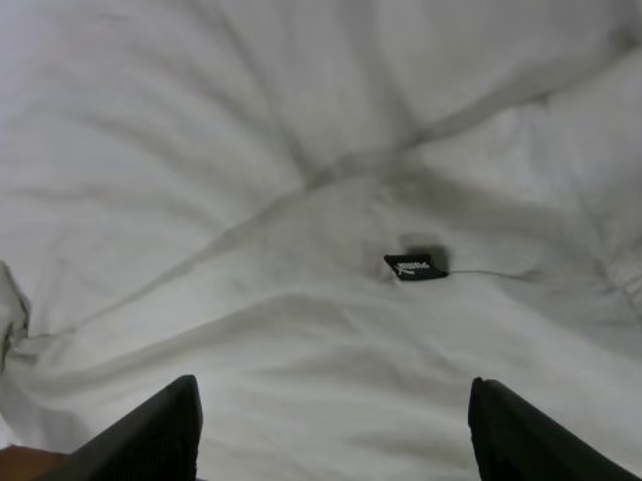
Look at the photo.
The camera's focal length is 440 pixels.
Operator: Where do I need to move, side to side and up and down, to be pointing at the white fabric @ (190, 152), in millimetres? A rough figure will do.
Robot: left by 69; up by 26
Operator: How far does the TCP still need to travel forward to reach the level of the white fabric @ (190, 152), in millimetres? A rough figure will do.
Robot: 118
